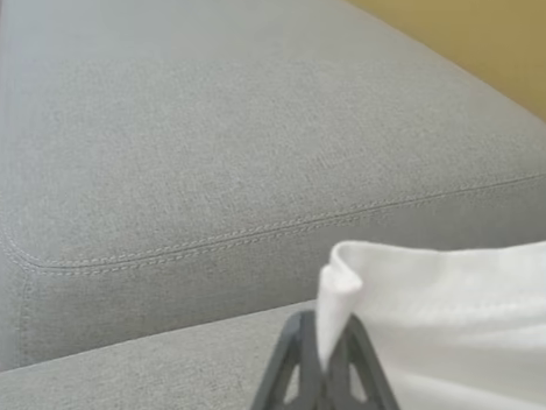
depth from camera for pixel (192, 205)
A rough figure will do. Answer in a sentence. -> Along the camera's viewing axis, pixel (192, 205) is 445 millimeters out.
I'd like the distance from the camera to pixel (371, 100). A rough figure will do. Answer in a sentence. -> Measured from the camera, pixel (371, 100) is 568 millimeters away.
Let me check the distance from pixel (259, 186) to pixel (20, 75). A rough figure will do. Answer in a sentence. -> In the real scene, pixel (259, 186) and pixel (20, 75) are separated by 385 millimeters, point to point.
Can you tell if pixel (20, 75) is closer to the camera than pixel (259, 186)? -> No
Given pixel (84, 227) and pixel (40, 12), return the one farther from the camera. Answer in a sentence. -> Comparing pixel (40, 12) and pixel (84, 227), the more distant object is pixel (40, 12).
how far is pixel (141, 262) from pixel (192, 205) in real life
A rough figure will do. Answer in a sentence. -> Between pixel (192, 205) and pixel (141, 262), the distance is 60 millimeters.
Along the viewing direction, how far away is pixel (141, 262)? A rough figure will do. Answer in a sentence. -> Pixel (141, 262) sits 416 millimeters from the camera.
